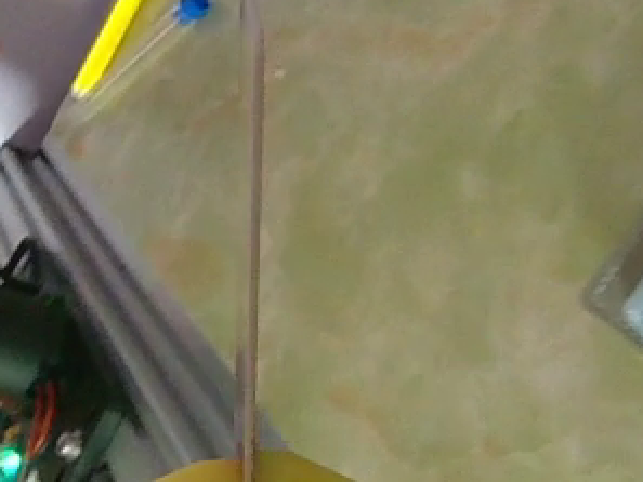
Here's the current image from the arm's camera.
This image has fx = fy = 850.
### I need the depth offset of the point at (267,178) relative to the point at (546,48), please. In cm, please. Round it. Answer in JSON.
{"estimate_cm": 10}

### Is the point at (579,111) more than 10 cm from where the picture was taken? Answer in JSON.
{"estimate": true}

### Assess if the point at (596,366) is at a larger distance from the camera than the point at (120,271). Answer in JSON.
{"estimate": false}

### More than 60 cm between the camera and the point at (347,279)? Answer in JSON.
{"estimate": false}

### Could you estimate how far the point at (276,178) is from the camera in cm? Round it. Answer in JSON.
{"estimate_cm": 36}

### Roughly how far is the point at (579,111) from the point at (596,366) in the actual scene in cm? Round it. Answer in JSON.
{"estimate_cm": 7}

